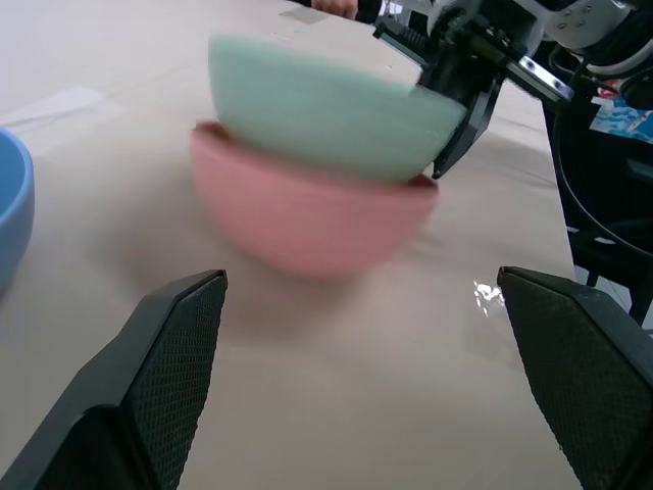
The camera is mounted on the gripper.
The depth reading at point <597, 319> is 6.8 cm.
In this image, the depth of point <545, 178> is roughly 40.5 cm.
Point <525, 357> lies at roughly 9.0 cm from the camera.
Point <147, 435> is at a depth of 6.0 cm.
